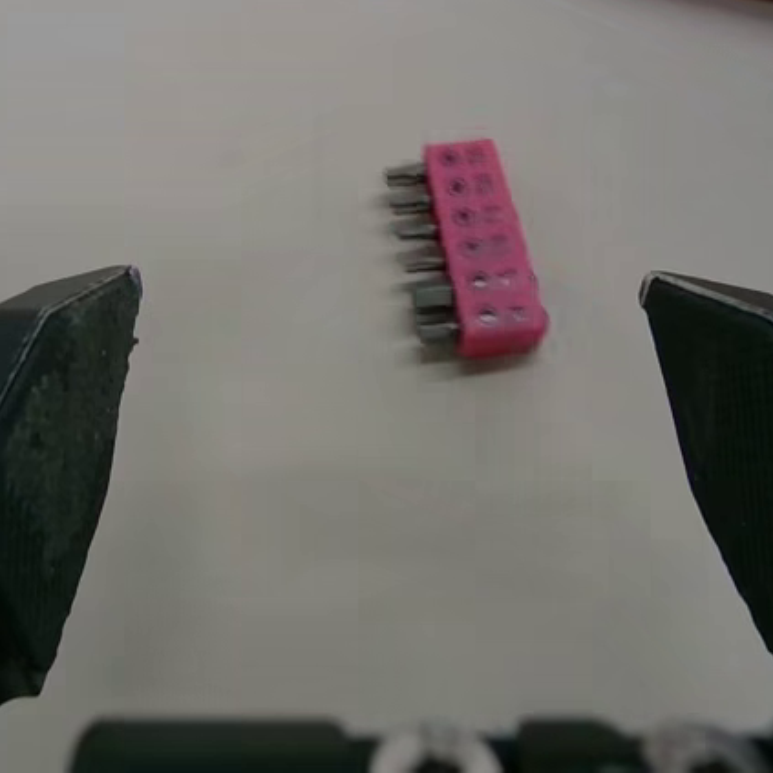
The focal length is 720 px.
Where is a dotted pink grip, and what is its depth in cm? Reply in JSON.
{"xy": [501, 317], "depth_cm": 14.0}
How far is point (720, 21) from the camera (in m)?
0.19
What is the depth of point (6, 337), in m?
0.07
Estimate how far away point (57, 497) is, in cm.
6.9
